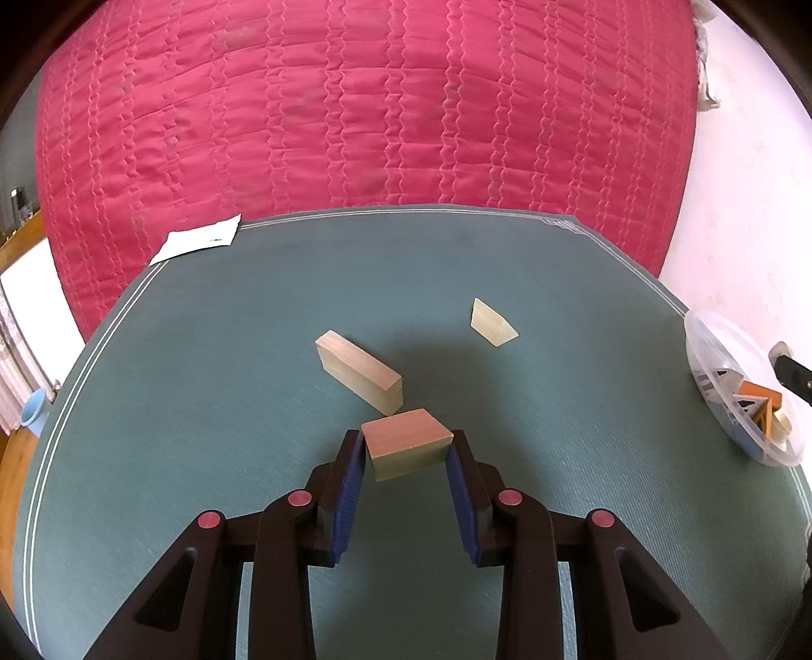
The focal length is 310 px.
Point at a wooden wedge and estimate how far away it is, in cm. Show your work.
Position in the image: (491, 323)
Edge pixels: (472, 309), (509, 341)
Apparent size = √((509 − 472)² + (341 − 309)²) = 49 px
Actual size ≈ 3.7 cm
Depth = focal length × actual size ÷ apparent size = 310 × 3.7 ÷ 49 = 23.4 cm
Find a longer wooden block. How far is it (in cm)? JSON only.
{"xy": [359, 371], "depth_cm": 16.9}
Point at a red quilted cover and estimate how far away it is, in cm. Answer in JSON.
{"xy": [354, 102], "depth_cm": 38.0}
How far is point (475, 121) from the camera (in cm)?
43.3
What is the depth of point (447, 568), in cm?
11.8
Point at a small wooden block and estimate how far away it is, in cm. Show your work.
Position in the image: (407, 450)
Edge pixels: (366, 454), (449, 430)
Apparent size = √((449 − 366)² + (454 − 430)²) = 86 px
Actual size ≈ 3.3 cm
Depth = focal length × actual size ÷ apparent size = 310 × 3.3 ÷ 86 = 11.9 cm
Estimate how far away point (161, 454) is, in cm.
14.5
